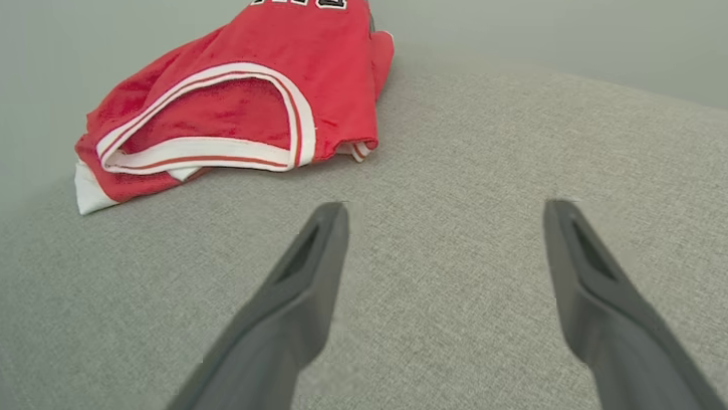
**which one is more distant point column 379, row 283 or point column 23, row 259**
Point column 23, row 259

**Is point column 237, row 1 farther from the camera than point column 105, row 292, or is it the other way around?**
Point column 237, row 1

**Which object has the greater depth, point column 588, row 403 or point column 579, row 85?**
Point column 579, row 85

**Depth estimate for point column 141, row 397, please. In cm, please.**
27.1 cm

